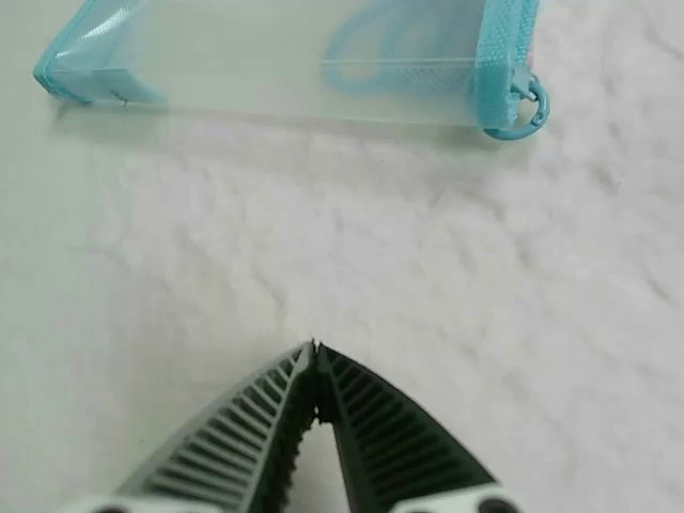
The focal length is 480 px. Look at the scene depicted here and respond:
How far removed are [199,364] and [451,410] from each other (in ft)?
0.304

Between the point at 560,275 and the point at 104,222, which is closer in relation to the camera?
the point at 560,275

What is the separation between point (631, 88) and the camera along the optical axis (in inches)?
6.49

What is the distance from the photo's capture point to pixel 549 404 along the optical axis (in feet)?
0.464

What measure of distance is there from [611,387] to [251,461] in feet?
0.347

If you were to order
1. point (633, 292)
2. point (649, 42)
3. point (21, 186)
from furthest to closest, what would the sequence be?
point (21, 186)
point (649, 42)
point (633, 292)

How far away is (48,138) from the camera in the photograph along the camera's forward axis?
0.803 ft

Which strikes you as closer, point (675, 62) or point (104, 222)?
point (675, 62)

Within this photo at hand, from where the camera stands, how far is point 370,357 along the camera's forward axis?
161 millimetres

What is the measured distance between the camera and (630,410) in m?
0.135

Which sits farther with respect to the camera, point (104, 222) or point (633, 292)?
point (104, 222)

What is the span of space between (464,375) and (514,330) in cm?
2.1

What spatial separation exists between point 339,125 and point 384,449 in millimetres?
136

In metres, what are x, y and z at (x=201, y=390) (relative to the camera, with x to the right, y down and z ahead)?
(-0.051, 0.048, 0.177)

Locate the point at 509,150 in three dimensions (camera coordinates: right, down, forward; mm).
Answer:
(59, -38, 171)

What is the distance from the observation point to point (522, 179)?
0.166 metres

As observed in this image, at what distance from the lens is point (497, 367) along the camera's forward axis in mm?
149

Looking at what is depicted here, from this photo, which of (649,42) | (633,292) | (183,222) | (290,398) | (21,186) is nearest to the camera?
(290,398)

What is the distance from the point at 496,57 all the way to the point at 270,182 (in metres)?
0.096

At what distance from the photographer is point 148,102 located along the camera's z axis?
235 millimetres

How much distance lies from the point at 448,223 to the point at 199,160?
11.2 cm

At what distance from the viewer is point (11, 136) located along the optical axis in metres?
0.255

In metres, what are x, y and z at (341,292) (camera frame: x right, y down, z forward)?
(0.000, 0.012, 0.172)
